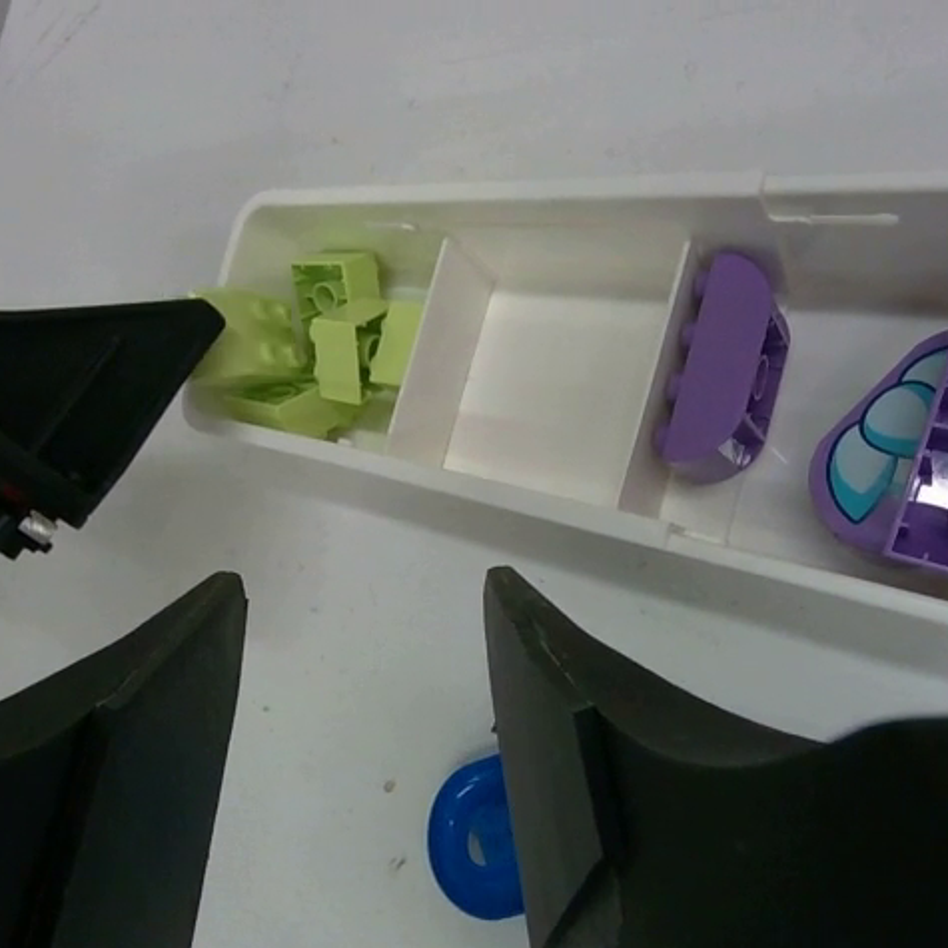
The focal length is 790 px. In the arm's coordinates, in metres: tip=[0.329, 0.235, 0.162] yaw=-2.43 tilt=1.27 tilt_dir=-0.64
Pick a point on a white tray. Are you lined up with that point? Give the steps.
White tray: at (553, 284)
Spot straight below the gripper: (622, 650)
Gap right in the image ≈ -0.005 m
Gap up in the image ≈ 0.130 m
Image right, in the arm's axes = (cos(yaw), sin(yaw)) = (cos(-2.43), sin(-2.43)) = (-0.757, -0.653)
Image up, in the arm's axes = (-sin(yaw), cos(yaw)) = (0.653, -0.757)
Move = gap right · image right + gap up · image up = -0.005 · (-0.757, -0.653) + 0.130 · (0.653, -0.757) = (0.089, -0.095) m
Target = tip + move = (0.329, 0.235) + (0.089, -0.095) = (0.418, 0.140) m
Distance to move = √(0.089² + (-0.095)²) = 0.130 m
Lined up (within 0.02 m)? 0.130 ≥ 0.02, so no
